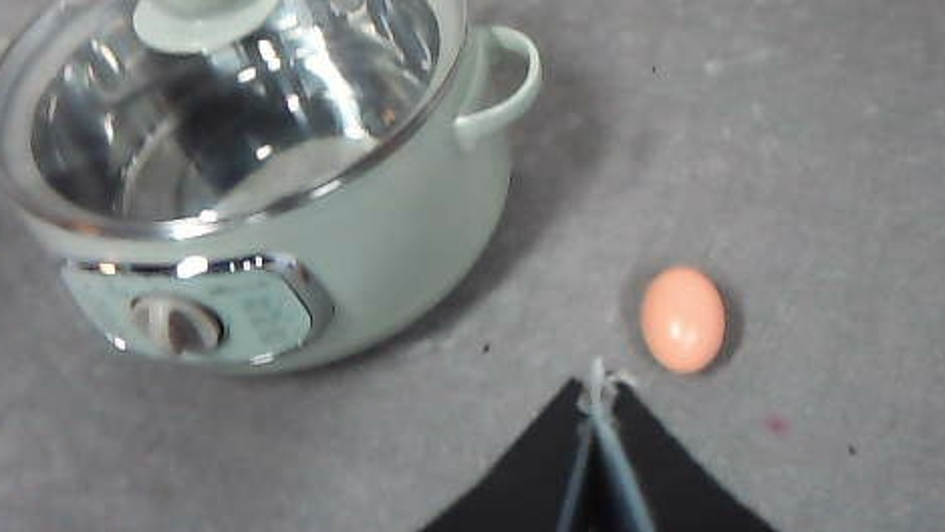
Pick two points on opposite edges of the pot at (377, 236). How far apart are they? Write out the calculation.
Real span ≈ 22.5 cm
Edges: (61, 275), (466, 0)
Span in pixels = sqrt((466 - 61)^2 + (275 - 0)^2) = 490 px
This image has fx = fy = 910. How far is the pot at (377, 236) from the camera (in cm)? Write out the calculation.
Distance from the camera = focal length * real span / span in pixels = 910 * 22.5 / 490 = 41.8 cm
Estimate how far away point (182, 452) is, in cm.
46.3
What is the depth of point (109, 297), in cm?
40.9
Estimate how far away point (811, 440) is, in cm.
44.0
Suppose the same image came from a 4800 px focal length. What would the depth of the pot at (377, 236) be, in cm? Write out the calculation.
Distance from the camera = focal length * real span / span in pixels = 4800 * 22.5 / 490 = 220.4 cm
